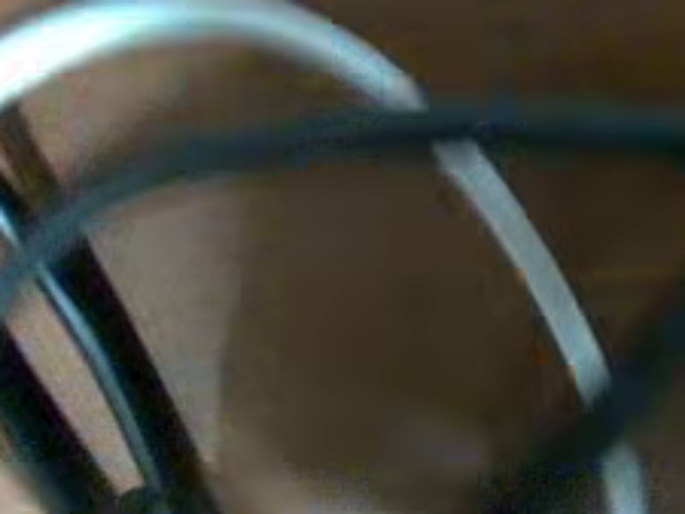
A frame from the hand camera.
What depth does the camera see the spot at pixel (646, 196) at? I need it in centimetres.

9.2 cm.

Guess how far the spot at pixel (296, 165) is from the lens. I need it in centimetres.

10.4 cm.

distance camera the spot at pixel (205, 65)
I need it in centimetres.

10.5 cm.

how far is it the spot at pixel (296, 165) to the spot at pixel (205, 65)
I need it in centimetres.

1.4 cm.

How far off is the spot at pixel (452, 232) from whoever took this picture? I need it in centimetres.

9.9 cm.

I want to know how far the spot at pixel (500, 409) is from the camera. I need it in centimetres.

10.1 cm.

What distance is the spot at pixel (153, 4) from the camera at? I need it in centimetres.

10.5 cm.

